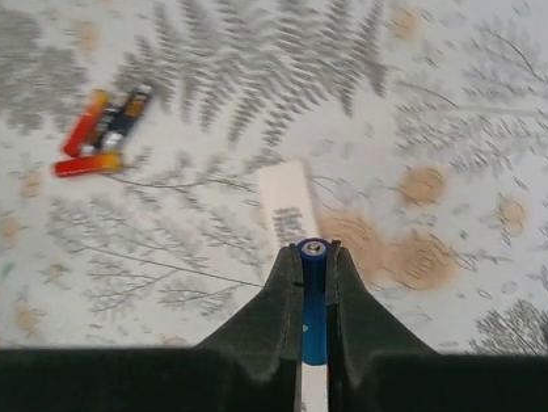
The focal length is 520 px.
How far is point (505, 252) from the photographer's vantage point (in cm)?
24.2

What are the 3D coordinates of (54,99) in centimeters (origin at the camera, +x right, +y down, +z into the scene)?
(-13.1, -6.4, 31.8)

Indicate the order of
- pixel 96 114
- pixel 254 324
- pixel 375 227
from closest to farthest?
pixel 254 324 → pixel 375 227 → pixel 96 114

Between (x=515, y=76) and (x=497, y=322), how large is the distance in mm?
120

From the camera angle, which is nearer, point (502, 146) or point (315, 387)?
point (502, 146)

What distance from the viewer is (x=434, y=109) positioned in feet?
0.810

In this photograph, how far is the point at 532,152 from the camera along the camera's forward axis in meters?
0.234

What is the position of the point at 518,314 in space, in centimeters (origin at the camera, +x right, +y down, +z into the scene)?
(12.0, 5.3, 24.3)

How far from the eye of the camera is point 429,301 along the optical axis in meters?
0.257

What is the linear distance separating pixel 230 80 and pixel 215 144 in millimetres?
36

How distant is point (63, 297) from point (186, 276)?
0.283 feet

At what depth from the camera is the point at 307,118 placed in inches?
10.57

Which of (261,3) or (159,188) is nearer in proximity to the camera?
(261,3)

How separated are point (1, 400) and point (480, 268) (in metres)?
0.245

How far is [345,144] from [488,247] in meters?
0.088

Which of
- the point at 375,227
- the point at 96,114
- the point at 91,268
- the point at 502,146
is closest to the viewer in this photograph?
the point at 502,146

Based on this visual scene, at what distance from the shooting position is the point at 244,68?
27.7cm

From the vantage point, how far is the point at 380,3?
0.250m

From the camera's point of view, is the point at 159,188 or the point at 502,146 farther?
the point at 159,188

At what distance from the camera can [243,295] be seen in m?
0.290

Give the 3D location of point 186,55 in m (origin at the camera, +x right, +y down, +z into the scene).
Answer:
(-0.048, -0.083, 0.288)

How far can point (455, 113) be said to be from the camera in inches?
9.60

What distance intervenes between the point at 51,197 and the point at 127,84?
0.086 m
